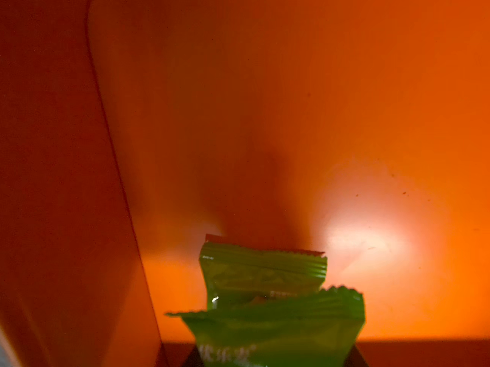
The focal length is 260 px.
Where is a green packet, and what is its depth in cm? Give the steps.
Pixel: (244, 274)
Endpoints: (203, 276), (326, 261)
Size in pixels = √((326 - 203)² + (276 - 261)²) = 124 px
Physical size ≈ 5.2 cm
Depth = focal length · physical size / size in pixels = 260 · 5.2 / 124 = 10.9 cm
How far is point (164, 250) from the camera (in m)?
0.11
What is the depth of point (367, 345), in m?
0.13
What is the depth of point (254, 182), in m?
0.10
